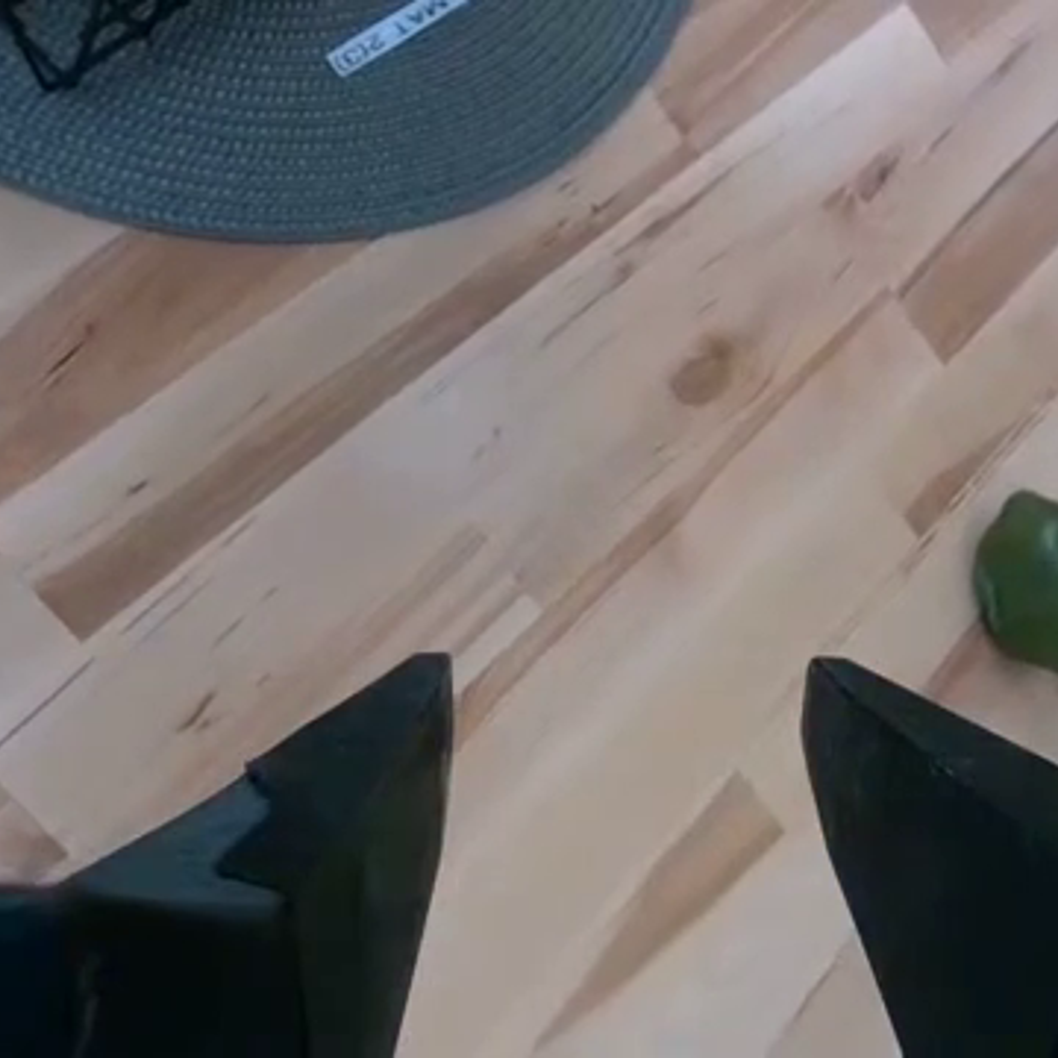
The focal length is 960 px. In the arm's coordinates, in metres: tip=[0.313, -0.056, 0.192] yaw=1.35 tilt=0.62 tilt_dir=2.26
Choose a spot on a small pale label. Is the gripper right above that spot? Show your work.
Small pale label: at (354, 57)
Spot straight below the gripper: (334, 678)
Gap right in the picture: about -0.001 m
Gap up in the picture: about 0.204 m
Picture right, in the arm's axes = (cos(yaw), sin(yaw)) = (cos(1.35), sin(1.35)) = (0.219, 0.976)
Picture up, in the arm's axes = (-sin(yaw), cos(yaw)) = (-0.976, 0.219)
Move = gap right * picture right + gap up * picture up = -0.001 * (0.219, 0.976) + 0.204 * (-0.976, 0.219) = (-0.199, 0.044) m
Goal = tip + move = (0.313, -0.056) + (-0.199, 0.044) = (0.114, -0.012) m
Distance to move = sqrt((-0.199)^2 + 0.044^2) = 0.204 m
Lined up (within 0.02 m)? 0.204 >= 0.02, so no
